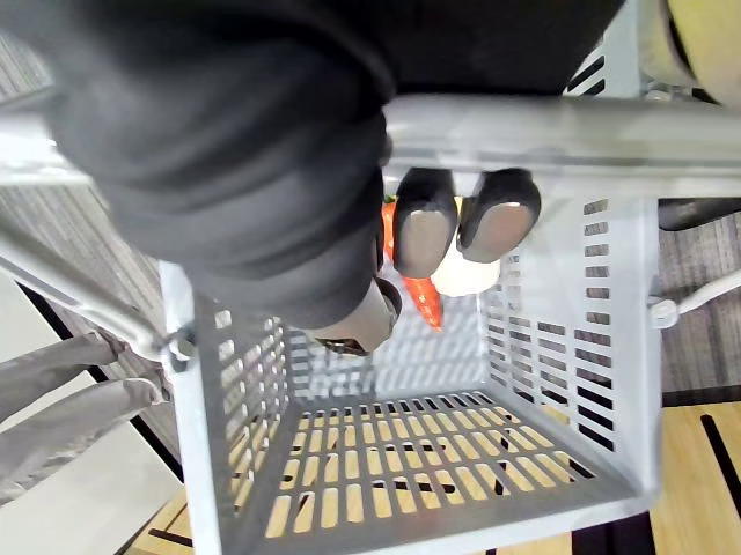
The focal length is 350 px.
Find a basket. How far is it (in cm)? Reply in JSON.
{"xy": [498, 430], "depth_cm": 30.3}
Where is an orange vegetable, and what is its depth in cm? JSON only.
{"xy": [425, 297], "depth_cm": 34.9}
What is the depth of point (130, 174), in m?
0.052
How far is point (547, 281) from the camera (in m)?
0.289
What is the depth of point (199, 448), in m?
0.197
